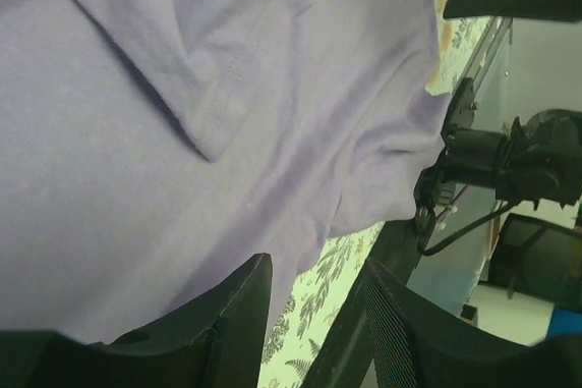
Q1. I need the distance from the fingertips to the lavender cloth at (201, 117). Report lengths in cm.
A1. Around 8 centimetres to the lavender cloth.

